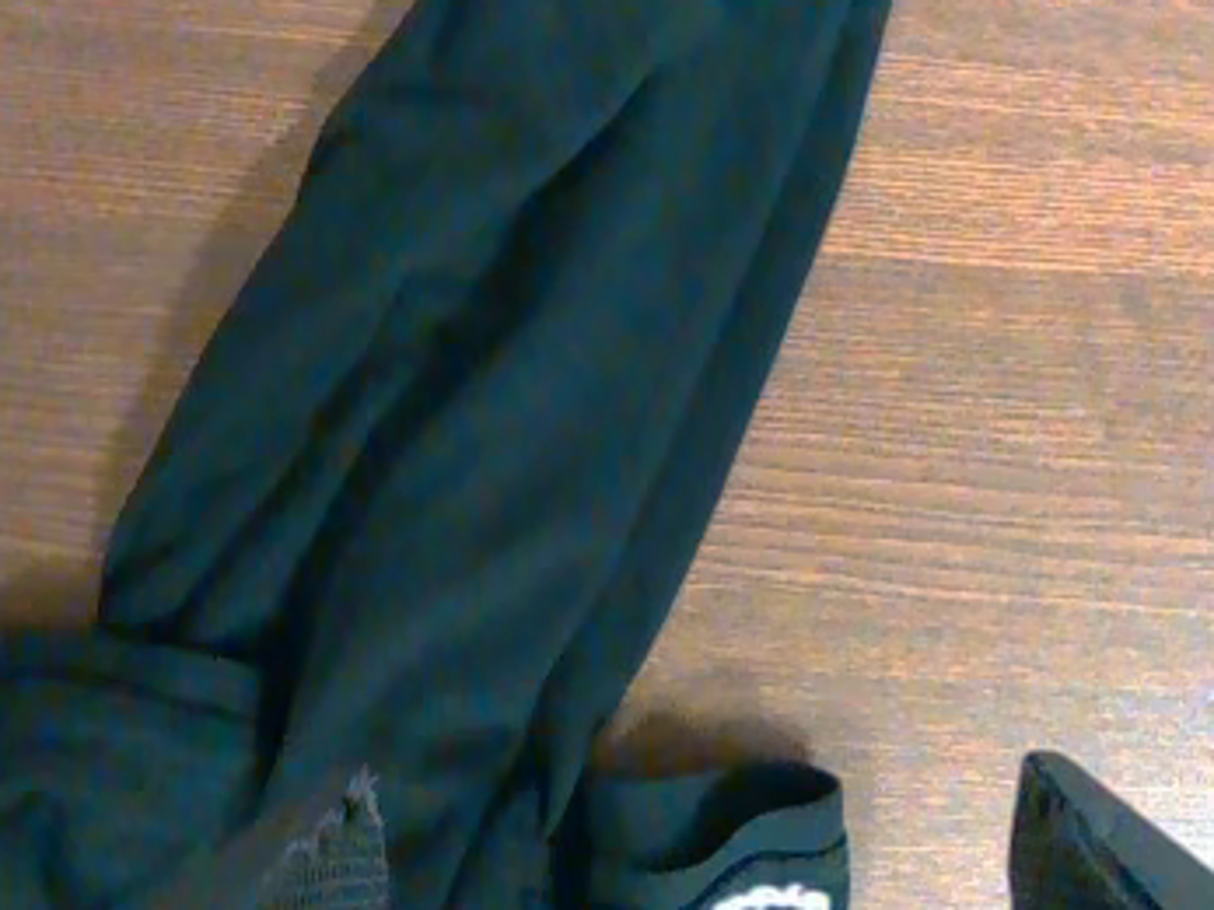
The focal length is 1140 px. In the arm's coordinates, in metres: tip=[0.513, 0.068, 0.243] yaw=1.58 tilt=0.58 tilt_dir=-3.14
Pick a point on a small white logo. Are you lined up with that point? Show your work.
Small white logo: pixel (767, 901)
Spot straight below the gripper: (693, 633)
Error right in the image ≈ 0.022 m
Error up in the image ≈ -0.073 m
Image right, in the arm's axes = (cos(yaw), sin(yaw)) = (cos(1.58), sin(1.58)) = (-0.009, 1.000)
Image up, in the arm's axes = (-sin(yaw), cos(yaw)) = (-1.000, -0.009)
Move = error right × image right + error up × image up = 0.022 × (-0.009, 1.000) + (-0.073) × (-1.000, -0.009) = (0.073, 0.023) m
New position = tip + move = (0.513, 0.068) + (0.073, 0.023) = (0.586, 0.091) m
Length of the move = √(0.073² + 0.023²) = 0.077 m
Lined up (within 0.02 m)? 0.077 ≥ 0.02, so no
